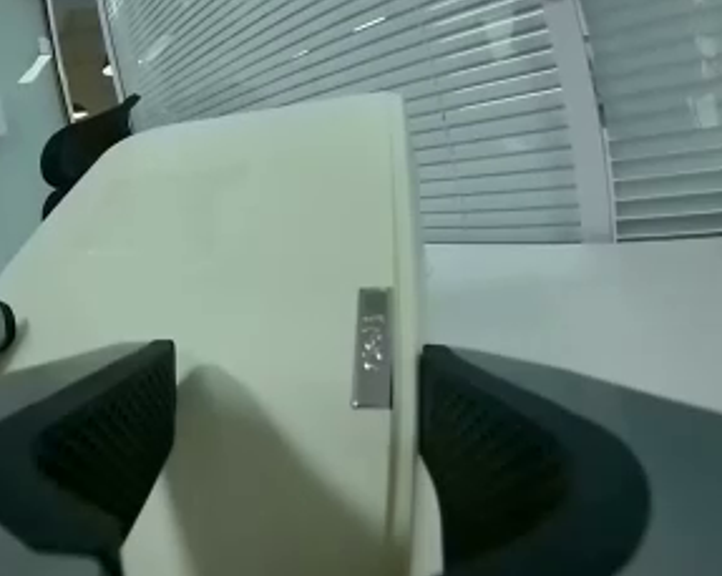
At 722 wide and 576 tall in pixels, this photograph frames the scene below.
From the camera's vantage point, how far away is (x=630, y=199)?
1.182ft

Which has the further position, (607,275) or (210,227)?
(607,275)

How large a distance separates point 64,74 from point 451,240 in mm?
1831

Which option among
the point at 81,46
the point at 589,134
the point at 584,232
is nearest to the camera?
the point at 589,134

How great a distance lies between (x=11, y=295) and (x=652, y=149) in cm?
50.3

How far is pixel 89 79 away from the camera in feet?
4.248

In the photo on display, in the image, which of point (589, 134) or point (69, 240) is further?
point (589, 134)

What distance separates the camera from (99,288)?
0.127 m

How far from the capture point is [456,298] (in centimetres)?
38.0

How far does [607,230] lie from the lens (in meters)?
0.380

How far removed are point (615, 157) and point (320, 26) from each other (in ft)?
1.357

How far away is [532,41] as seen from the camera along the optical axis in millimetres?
330

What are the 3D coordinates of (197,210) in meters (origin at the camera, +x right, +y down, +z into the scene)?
(-0.064, -0.028, 0.138)

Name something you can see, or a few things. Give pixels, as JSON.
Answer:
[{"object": "board", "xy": [247, 262]}]

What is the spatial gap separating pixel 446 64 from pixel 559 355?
33.0 cm

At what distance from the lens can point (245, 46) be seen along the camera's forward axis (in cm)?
53.5

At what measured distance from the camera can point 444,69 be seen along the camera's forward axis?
0.396 m

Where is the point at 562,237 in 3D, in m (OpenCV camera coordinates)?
(0.235, -0.048, 0.428)
